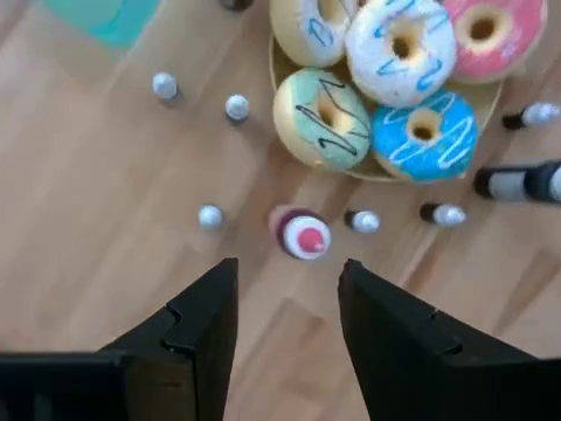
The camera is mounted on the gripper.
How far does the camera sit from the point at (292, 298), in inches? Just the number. 13.4
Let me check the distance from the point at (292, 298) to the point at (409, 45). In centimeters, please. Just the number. 22.5
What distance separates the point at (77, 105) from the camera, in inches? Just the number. 11.8
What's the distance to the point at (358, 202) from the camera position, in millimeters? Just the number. 342
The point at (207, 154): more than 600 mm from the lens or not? no
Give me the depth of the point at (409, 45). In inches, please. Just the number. 11.2
